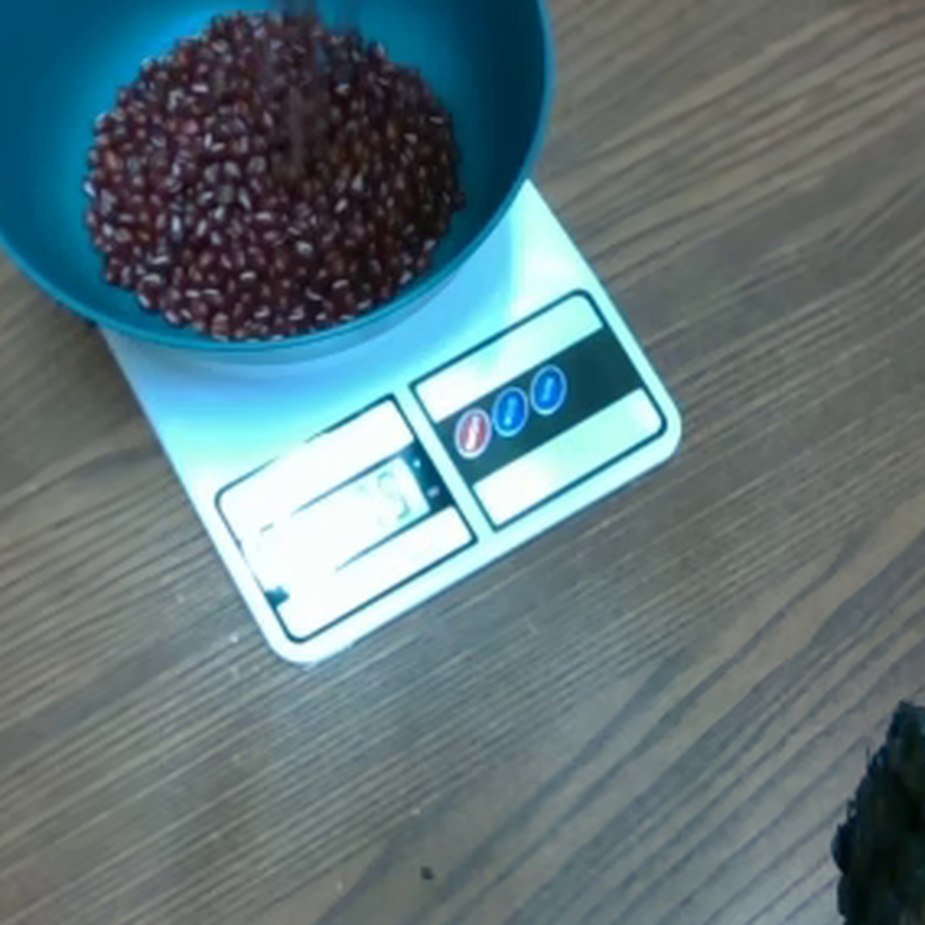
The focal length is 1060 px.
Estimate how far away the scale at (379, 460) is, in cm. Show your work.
Actual span ≈ 15.1 cm
Opposite edges: (197, 506), (604, 293)
Span in pixels = sqrt((604 - 197)^2 + (506 - 293)^2) = 459 px
Depth = focal length * actual span / span in pixels = 1060 * 15.1 / 459 = 34.9 cm
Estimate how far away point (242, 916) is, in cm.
32.5
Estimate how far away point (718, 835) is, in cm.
32.5
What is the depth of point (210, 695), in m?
0.34
